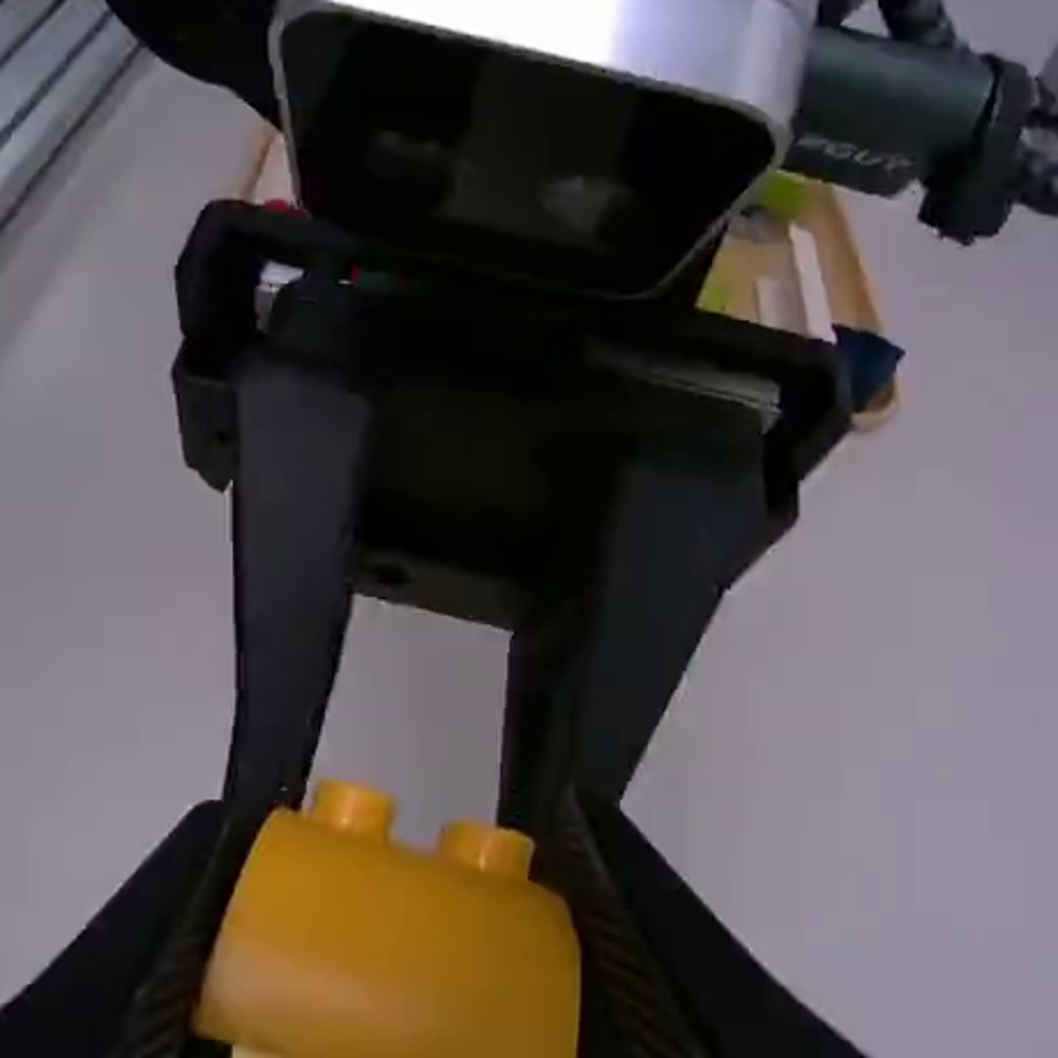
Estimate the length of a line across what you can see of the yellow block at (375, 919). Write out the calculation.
True size ≈ 3.2 cm
Edge pixels: (222, 919), (570, 919)
Apparent size = 570 − 222 = 348 px
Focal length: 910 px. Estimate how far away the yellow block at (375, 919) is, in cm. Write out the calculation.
Distance from the camera = focal length × true size ÷ apparent size = 910 × 3.2 ÷ 348 = 8.4 cm
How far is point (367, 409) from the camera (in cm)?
12.1
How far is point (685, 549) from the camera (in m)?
0.12
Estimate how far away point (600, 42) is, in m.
0.07
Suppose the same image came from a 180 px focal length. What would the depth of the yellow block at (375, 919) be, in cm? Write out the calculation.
Distance from the camera = focal length × true size ÷ apparent size = 180 × 3.2 ÷ 348 = 1.7 cm
